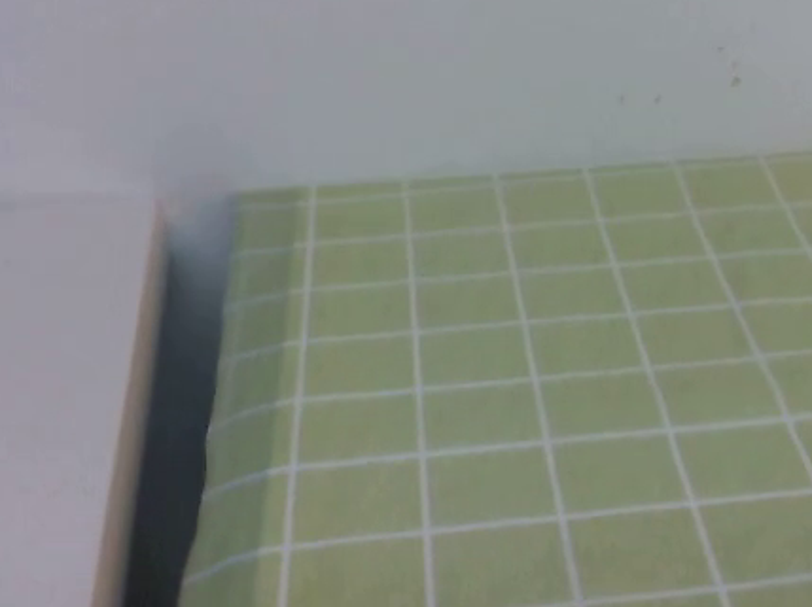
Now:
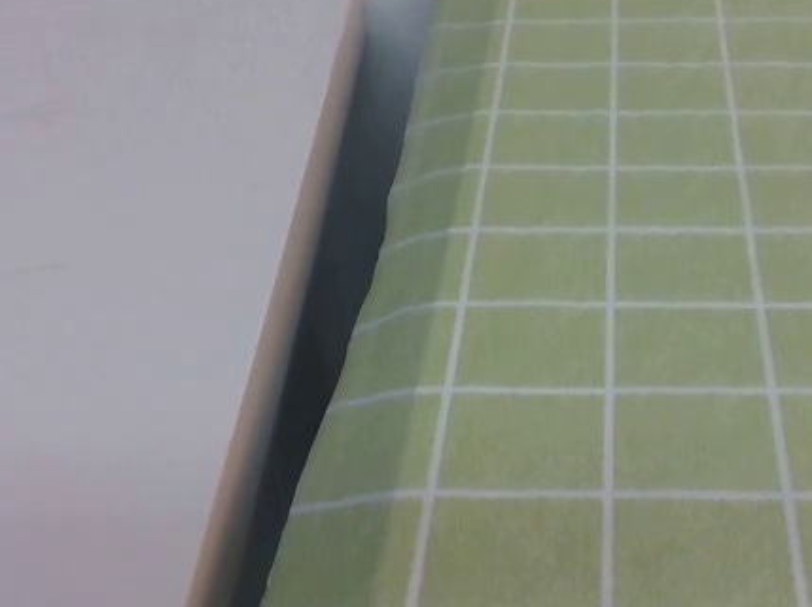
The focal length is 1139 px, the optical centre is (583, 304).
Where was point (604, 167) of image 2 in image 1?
[411, 389]
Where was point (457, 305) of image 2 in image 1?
[281, 552]
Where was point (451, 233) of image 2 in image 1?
[270, 475]
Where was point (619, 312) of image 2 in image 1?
[436, 541]
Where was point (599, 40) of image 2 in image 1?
[396, 256]
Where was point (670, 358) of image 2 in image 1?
[486, 583]
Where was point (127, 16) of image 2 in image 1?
out of view
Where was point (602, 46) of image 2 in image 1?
[400, 262]
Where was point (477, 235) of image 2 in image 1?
[295, 474]
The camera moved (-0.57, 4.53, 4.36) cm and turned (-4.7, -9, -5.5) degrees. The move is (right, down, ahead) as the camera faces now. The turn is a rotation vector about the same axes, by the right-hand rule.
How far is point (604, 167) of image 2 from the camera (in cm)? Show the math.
Same point in image 1: (411, 389)
Lens distortion: small
With the camera's turn undone = (411, 389) rotated by (4.7, 9, 5.5) degrees = (588, 287)
Shift in y = 287 - 167 = 120 px
Pixels from centre = 287 - 304 = -17 px
Depth = (focal length × move down - pixels from centre × move ahead) / shift = (1139 × 4.53 - (-17) × 4.36) / 120 = (5159.67 - (-74.12)) / 120 = 5233.79 / 120 = 43.6 cm
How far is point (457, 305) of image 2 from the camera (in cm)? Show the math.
Same point in image 1: (281, 552)
Lens distortion: small
With the camera's turn undone = (281, 552) rotated by (4.7, 9, 5.5) degrees = (452, 430)
Shift in y = 430 - 305 = 125 px
Pixels from centre = 430 - 304 = 126 px
Depth = (focal length × move down - pixels from centre × move ahead) / shift = (1139 × 4.53 - 126 × 4.36) / 125 = (5159.67 - 549.36) / 125 = 4610.31 / 125 = 36.9 cm
